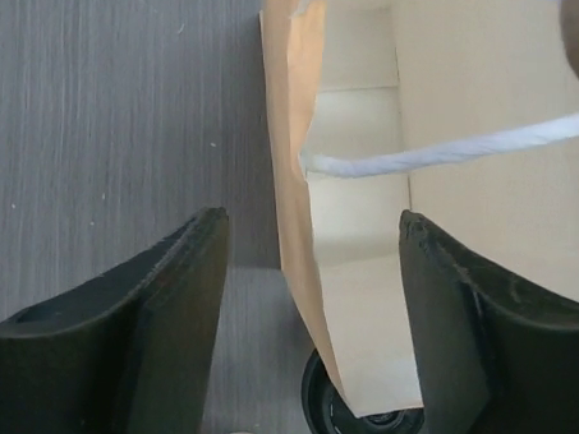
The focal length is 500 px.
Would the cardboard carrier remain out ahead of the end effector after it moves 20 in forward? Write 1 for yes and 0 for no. 0
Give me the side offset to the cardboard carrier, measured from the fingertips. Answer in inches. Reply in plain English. Should be 2.7 in to the right.
